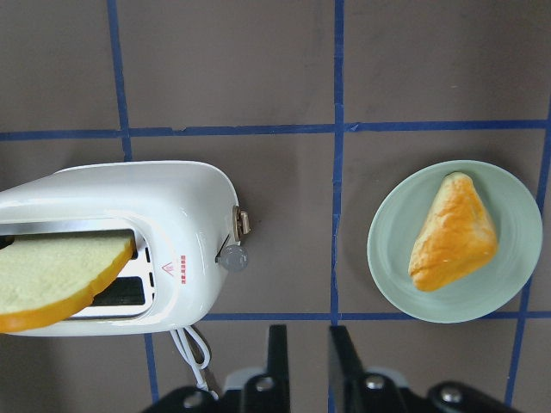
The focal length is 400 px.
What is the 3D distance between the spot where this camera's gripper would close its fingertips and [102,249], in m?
0.219

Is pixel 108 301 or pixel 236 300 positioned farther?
pixel 236 300

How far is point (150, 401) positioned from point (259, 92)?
0.446 m

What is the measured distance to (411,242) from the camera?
1.573ft

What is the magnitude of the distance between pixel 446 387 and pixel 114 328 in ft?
1.000

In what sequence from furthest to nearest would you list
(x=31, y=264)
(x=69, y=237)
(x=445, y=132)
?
(x=445, y=132), (x=69, y=237), (x=31, y=264)

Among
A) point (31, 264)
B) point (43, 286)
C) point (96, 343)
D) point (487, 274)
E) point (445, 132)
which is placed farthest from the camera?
point (96, 343)

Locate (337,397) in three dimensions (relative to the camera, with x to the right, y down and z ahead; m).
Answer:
(0.019, 0.065, 0.134)

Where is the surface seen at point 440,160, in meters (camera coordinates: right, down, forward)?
(0.184, -0.050, 0.458)

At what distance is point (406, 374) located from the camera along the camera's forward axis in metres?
0.533

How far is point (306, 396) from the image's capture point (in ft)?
1.794

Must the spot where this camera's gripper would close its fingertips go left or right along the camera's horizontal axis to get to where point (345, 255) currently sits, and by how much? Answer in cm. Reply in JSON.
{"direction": "right", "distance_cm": 6.9}

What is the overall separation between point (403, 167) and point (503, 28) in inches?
6.94

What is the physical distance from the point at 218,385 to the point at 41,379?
248 mm

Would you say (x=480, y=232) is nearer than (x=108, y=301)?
No

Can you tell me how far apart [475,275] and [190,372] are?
0.392m

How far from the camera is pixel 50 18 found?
428 millimetres

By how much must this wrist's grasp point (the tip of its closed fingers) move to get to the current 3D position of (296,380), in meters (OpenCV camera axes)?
(0.011, 0.180, 0.381)

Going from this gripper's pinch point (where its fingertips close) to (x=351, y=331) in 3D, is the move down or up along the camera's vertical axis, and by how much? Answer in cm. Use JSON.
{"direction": "down", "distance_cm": 10.7}

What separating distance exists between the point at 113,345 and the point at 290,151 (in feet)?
1.159

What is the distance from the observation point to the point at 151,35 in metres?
0.431

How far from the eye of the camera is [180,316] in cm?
33.4

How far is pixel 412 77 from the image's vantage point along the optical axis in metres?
0.435

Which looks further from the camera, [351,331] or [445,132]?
[351,331]

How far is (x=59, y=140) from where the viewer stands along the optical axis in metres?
0.463

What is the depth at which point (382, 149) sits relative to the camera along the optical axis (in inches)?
17.95

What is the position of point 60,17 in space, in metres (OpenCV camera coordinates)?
(-0.238, -0.202, 0.427)
